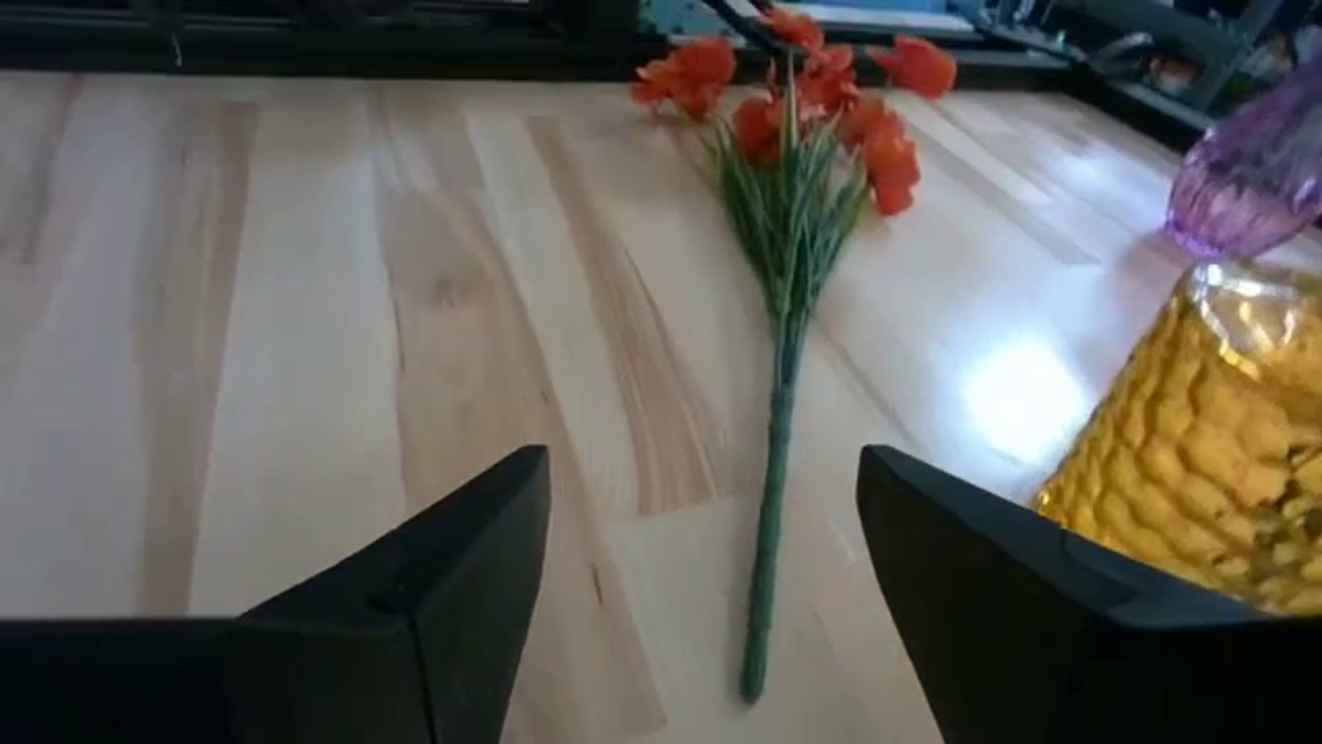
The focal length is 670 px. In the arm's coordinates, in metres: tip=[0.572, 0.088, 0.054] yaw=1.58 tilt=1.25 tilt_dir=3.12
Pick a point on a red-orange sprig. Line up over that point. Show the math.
Red-orange sprig: pixel (796, 168)
Spot straight below the gripper: (676, 648)
Error right in the image ≈ 0.050 m
Error up in the image ≈ 0.197 m
Image right, in the arm's axes = (cos(yaw), sin(yaw)) = (cos(1.58), sin(1.58)) = (-0.009, 1.000)
Image up, in the arm's axes = (-sin(yaw), cos(yaw)) = (-1.000, -0.009)
Move = error right · image right + error up · image up = 0.050 · (-0.009, 1.000) + 0.197 · (-1.000, -0.009) = (-0.197, 0.048) m
Goal = tip + move = (0.572, 0.088) + (-0.197, 0.048) = (0.375, 0.136) m
Length of the move = √((-0.197)² + 0.048²) = 0.203 m
Lined up before the move (within 0.02 m)? 0.203 ≥ 0.02, so no
